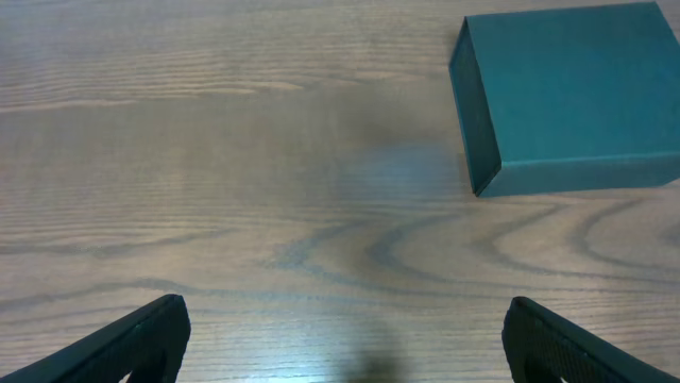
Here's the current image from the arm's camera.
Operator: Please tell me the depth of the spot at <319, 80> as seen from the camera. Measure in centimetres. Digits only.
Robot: 44.6
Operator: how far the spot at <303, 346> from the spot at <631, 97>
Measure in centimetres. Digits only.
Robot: 39.0
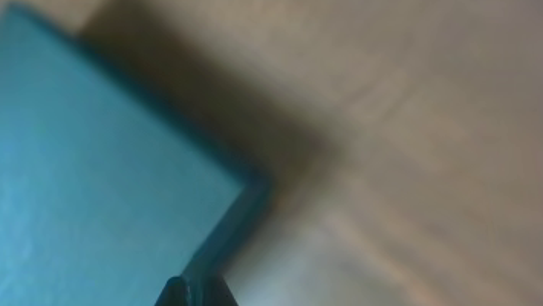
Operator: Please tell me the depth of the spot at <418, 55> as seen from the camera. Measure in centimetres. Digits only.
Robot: 33.0
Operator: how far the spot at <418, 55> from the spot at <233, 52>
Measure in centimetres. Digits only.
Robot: 12.1
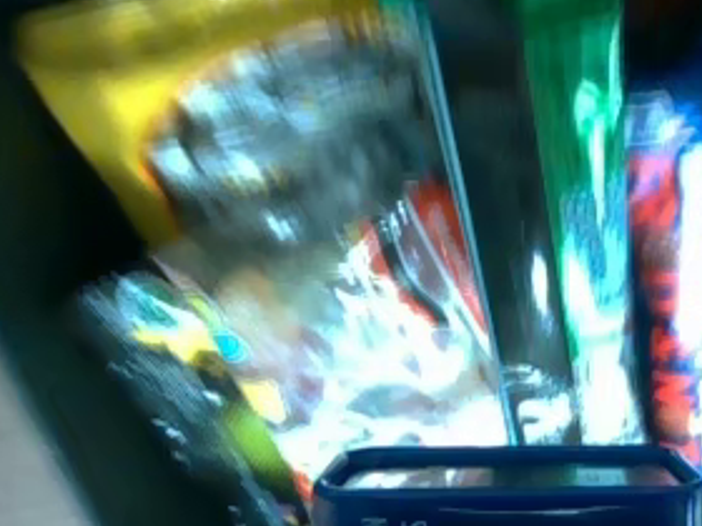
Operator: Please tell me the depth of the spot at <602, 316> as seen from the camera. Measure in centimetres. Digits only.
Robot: 13.8
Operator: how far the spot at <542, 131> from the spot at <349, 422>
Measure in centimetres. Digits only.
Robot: 8.0
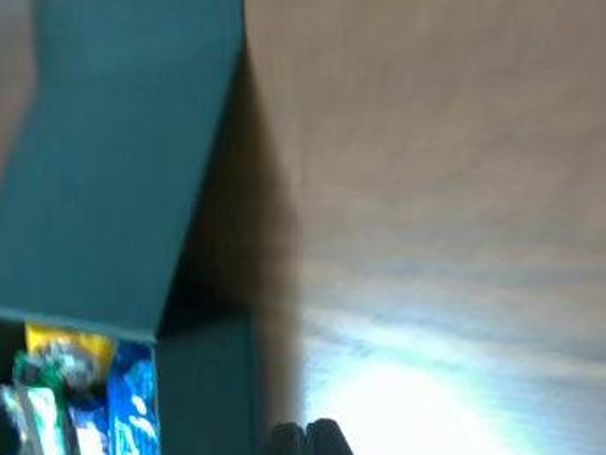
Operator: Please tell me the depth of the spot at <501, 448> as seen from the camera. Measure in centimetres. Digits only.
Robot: 26.6
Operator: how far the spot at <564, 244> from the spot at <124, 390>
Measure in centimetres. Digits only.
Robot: 22.4
